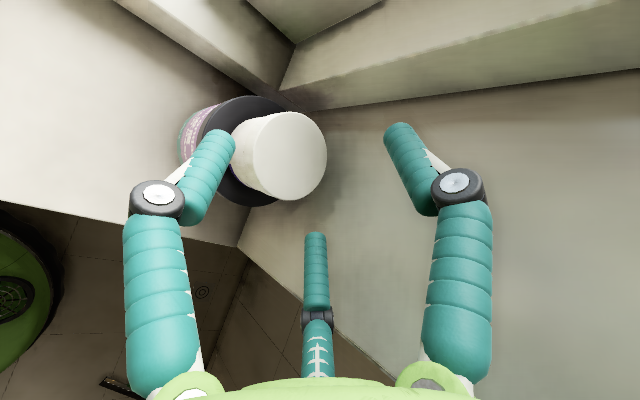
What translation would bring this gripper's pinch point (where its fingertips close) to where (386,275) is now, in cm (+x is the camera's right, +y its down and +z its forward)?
(4.5, 5.2, 2.7)

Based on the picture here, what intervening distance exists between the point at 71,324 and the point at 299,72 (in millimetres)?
1320

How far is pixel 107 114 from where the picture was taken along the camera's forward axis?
8.35 inches

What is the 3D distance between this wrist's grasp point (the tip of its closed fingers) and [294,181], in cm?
4.0

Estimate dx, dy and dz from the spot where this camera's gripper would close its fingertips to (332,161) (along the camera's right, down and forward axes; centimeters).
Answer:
(1.5, -2.7, 9.6)

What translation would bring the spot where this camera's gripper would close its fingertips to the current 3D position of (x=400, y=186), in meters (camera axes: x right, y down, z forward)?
(0.057, -0.002, 0.039)

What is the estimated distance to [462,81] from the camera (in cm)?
14.9

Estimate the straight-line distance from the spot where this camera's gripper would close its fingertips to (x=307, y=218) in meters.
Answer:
0.099

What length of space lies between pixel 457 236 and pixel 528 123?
103 mm

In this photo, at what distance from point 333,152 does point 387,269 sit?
115 millimetres

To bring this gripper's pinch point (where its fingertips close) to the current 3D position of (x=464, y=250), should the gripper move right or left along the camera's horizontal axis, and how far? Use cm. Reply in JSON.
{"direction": "right", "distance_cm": 3.9}

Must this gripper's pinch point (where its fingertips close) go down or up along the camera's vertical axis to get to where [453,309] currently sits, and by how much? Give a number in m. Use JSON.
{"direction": "down", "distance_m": 0.030}

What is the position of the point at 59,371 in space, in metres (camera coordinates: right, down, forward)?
(-0.989, 0.651, 0.978)

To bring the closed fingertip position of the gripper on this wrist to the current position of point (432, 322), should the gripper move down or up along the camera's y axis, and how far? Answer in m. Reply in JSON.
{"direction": "down", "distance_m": 0.034}

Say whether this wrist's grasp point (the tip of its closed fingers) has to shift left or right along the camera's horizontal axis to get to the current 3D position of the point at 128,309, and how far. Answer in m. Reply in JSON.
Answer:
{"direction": "left", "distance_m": 0.039}

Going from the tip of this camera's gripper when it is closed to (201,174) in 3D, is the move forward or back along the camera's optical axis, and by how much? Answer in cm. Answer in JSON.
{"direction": "back", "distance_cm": 4.0}

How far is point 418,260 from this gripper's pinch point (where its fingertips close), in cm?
7.4

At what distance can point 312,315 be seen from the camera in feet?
0.423

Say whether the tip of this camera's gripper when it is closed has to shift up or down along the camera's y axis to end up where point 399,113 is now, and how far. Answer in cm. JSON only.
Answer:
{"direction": "up", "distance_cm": 5.7}

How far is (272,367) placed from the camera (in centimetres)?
101.5
